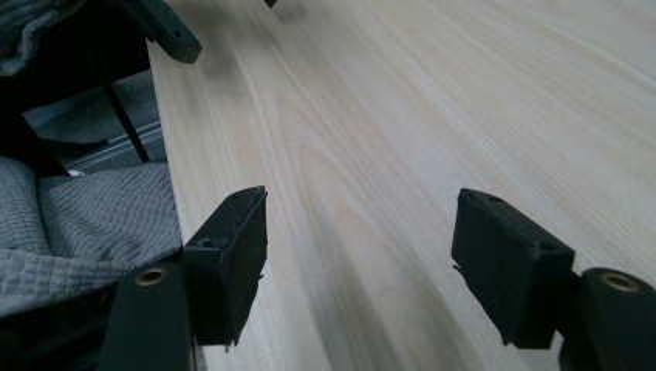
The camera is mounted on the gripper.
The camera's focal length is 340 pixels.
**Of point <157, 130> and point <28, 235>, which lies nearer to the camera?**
point <28, 235>

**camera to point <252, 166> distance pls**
17 centimeters

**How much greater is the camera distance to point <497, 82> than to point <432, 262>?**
4 centimeters

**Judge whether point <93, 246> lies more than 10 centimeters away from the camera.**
yes

